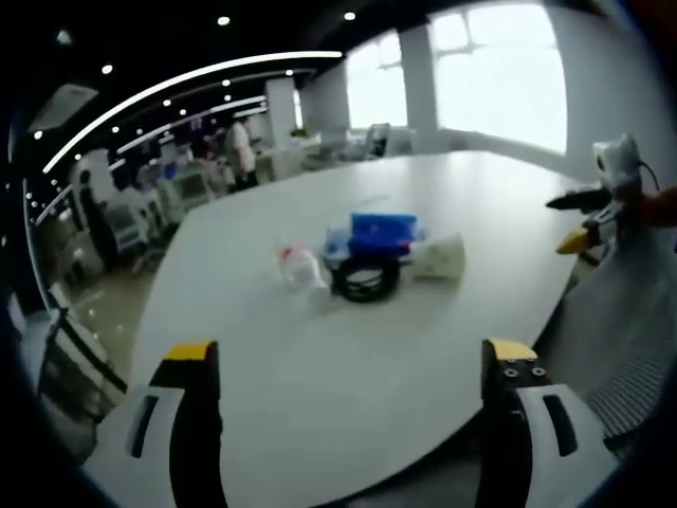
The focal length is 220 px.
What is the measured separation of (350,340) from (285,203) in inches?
23.22

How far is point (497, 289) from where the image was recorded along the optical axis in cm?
30.4

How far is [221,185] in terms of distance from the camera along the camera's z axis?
202.2 cm

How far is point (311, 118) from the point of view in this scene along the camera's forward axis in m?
5.312

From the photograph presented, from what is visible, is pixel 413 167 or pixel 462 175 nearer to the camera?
pixel 462 175

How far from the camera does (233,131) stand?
1952mm

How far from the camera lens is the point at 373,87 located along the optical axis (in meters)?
3.240

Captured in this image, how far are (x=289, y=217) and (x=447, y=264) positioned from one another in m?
0.461

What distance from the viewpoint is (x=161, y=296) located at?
0.354m

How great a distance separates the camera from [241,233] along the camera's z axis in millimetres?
574

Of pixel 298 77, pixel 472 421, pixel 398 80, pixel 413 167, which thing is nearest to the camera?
pixel 472 421

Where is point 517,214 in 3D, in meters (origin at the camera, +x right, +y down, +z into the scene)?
(0.506, -0.106, 0.523)

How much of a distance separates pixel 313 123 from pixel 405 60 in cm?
353.4

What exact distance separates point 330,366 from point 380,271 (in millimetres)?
188

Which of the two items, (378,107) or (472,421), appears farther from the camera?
(378,107)

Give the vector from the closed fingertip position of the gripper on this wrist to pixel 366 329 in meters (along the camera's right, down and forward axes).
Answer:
(0.027, 0.053, 0.155)

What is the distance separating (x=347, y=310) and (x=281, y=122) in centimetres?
565.0

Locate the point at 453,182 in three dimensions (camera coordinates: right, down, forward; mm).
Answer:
(419, -267, 796)

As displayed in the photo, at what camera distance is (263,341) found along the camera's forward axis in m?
0.272

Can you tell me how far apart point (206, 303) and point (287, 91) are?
19.336ft

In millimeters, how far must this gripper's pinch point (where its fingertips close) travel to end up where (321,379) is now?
139

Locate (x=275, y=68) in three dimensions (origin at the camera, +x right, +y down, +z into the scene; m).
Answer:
(-1.630, -4.103, 3.656)

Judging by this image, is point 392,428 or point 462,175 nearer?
point 392,428

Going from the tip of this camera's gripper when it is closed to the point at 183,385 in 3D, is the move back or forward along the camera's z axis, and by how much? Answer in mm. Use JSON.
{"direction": "back", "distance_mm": 67}

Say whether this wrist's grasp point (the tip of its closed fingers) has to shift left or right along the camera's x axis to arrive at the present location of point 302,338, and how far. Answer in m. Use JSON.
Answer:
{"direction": "left", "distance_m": 0.057}

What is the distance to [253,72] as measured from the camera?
347.6 centimetres

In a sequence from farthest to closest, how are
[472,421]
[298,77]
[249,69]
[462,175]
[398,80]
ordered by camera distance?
[298,77], [249,69], [398,80], [462,175], [472,421]
